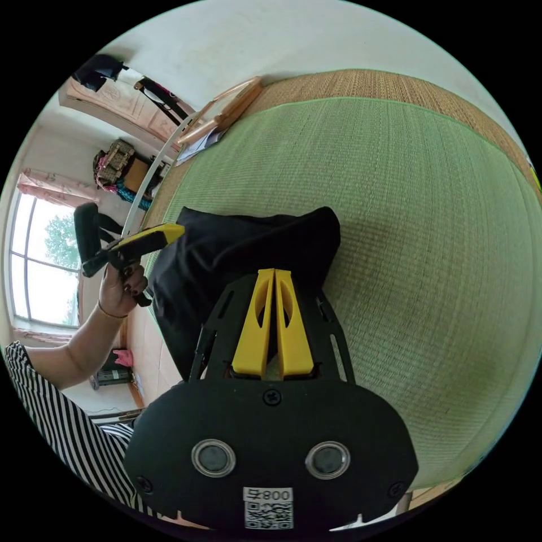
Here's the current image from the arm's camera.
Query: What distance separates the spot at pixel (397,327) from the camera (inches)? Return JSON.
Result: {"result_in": 6.0}
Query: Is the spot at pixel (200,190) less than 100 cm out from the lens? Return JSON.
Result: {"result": true}
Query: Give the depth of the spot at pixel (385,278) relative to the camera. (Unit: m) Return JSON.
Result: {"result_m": 0.168}
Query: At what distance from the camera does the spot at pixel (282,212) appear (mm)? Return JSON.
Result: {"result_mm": 258}
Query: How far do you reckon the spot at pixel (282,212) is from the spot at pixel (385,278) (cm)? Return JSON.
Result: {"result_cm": 18.8}
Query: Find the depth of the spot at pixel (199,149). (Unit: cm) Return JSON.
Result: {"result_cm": 44.6}
